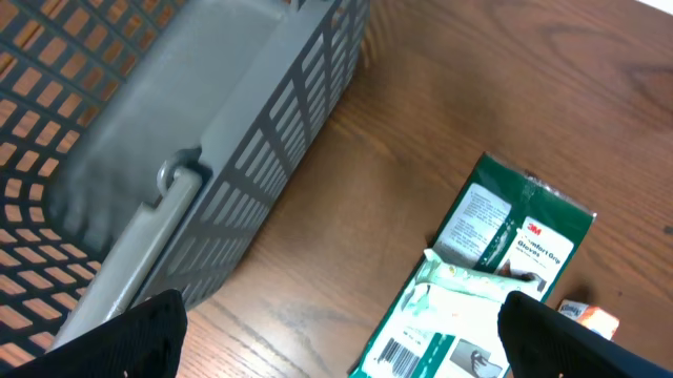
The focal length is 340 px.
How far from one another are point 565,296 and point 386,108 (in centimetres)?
29.7

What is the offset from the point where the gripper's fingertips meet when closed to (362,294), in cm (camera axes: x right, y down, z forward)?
(2.7, 8.4, 28.7)

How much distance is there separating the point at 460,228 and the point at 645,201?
224mm

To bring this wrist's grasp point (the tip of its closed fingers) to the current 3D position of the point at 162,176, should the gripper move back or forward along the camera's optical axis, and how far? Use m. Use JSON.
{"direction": "forward", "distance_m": 0.041}

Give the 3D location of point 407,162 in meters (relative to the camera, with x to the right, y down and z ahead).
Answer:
(0.082, -0.033, 0.412)

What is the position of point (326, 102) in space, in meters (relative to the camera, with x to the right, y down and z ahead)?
(-0.012, -0.084, 0.329)

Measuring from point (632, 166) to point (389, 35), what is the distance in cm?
33.7

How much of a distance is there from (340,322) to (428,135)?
0.242 meters

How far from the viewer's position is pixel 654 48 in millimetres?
435

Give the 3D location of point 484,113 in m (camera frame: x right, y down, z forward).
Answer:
(0.180, -0.094, 0.422)

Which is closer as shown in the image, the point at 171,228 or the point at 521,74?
the point at 171,228

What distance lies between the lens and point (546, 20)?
0.447m

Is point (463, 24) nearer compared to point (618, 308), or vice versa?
point (618, 308)

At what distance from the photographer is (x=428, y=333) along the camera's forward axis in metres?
0.360

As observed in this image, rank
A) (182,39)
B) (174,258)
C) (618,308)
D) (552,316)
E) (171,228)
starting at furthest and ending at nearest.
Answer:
1. (182,39)
2. (618,308)
3. (174,258)
4. (171,228)
5. (552,316)

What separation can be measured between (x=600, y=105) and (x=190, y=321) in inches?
21.86

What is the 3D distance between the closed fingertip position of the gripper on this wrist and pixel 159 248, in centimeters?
8.1

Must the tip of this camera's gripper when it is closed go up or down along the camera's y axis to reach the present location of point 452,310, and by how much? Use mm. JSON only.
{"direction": "down", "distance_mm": 87}

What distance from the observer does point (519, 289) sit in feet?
1.148

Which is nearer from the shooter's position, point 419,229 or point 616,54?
point 419,229

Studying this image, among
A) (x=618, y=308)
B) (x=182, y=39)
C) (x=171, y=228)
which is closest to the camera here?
(x=171, y=228)

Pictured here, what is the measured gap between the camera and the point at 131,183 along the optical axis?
395mm

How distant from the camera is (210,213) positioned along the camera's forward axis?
0.188m

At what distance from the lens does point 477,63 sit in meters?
0.436

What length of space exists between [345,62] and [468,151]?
0.634 ft

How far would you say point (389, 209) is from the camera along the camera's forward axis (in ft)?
1.315

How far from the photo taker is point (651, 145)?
408 mm
